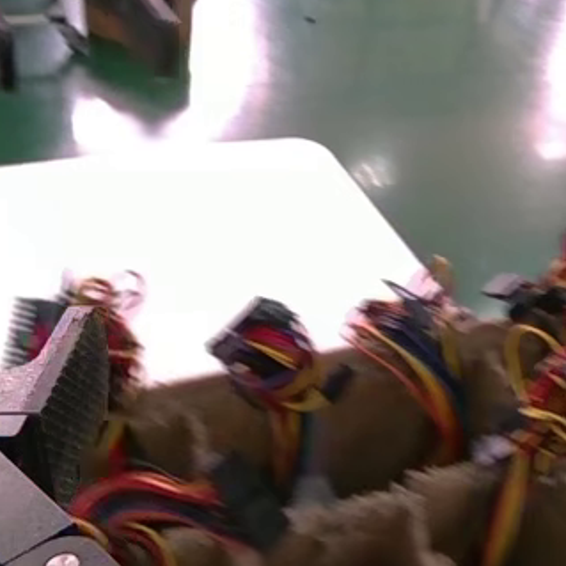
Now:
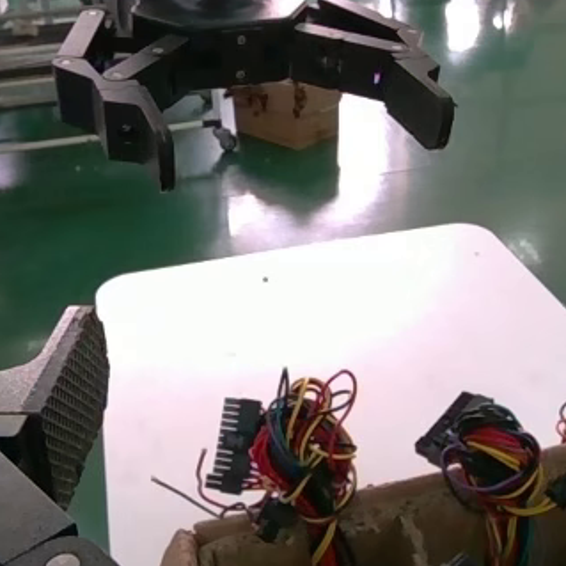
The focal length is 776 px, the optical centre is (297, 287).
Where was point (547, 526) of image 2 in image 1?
[328, 422]
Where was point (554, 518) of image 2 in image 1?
[332, 415]
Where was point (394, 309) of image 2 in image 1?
[227, 221]
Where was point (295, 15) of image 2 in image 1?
out of view
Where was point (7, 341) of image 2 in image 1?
out of view
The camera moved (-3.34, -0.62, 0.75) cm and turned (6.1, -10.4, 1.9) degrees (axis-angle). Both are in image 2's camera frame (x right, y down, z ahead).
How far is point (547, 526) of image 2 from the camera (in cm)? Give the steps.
Same point in image 1: (328, 422)
Lens distortion: small
Corrected for the turn = (328, 422) rotated by (-6.1, 10.4, -1.9) degrees = (481, 510)
Shift in x = 481 − 547 = -66 px
Pixels from centre = 481 − 297 = 184 px
Depth = (focal length × move right − pixels from centre × move ahead) / shift = (776 × (-3.34) − 184 × 0.75) / (-66) = (-2591.84 − 138) / (-66) = -2729.84 / (-66) = 41.4 cm
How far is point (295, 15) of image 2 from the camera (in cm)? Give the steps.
Same point in image 1: out of view, so can't triangulate
Estimated depth ≈ 33.1 cm
